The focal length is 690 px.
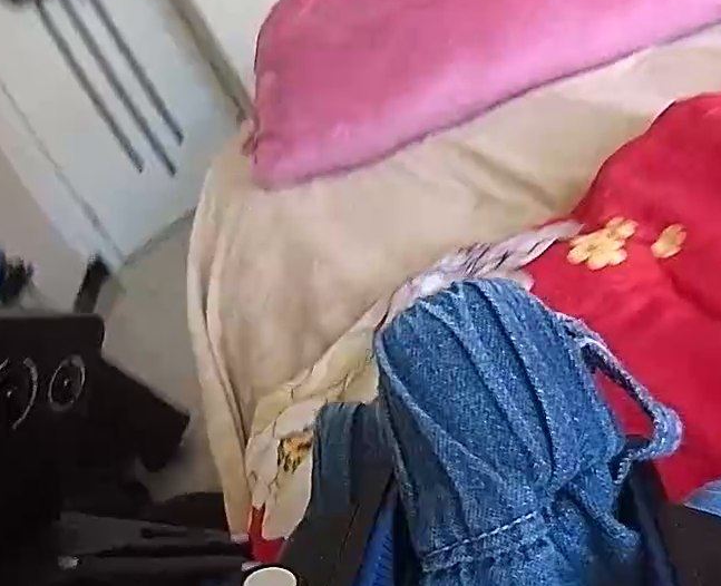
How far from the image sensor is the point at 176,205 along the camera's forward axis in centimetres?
299.1

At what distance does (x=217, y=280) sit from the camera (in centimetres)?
67.4

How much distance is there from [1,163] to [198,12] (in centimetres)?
122.0

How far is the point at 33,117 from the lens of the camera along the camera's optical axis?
2.651 meters

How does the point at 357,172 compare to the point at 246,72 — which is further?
the point at 246,72

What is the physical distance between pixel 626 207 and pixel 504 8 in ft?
1.127

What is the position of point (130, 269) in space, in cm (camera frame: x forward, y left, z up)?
(296.9, 103.8, 10.5)

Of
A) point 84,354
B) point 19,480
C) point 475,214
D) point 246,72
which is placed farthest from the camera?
point 246,72

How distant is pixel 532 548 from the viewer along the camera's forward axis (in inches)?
3.50

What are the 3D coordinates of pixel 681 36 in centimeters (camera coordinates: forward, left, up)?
(58.7, -30.5, 25.7)

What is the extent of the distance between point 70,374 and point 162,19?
273.8 cm

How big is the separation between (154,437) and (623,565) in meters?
1.432

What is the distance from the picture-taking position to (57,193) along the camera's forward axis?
2816 millimetres

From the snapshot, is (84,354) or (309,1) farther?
(309,1)

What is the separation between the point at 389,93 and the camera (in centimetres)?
67.3

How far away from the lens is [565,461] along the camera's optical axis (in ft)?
0.313

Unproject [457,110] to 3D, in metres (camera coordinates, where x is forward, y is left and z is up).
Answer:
(0.659, -0.092, 0.180)

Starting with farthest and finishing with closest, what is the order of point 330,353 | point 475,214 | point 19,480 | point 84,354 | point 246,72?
point 246,72
point 475,214
point 330,353
point 84,354
point 19,480

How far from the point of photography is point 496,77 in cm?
63.5

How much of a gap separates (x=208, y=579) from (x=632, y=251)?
26.1 centimetres

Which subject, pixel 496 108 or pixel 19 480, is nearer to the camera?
pixel 19 480

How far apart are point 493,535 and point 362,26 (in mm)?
695

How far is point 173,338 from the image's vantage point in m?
2.182
